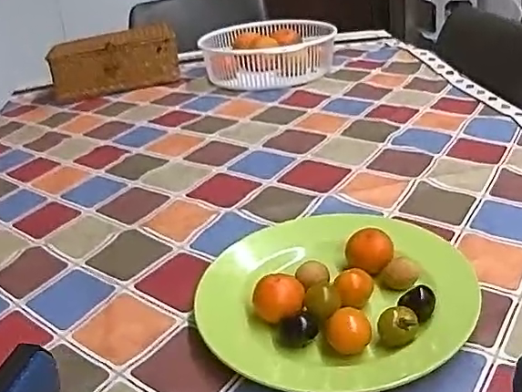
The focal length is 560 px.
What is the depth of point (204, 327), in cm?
39.7
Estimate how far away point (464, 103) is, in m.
0.832
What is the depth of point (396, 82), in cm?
94.1
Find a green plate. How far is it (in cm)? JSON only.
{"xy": [234, 334], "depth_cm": 39.7}
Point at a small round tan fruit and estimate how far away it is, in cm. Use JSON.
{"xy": [401, 272], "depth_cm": 43.3}
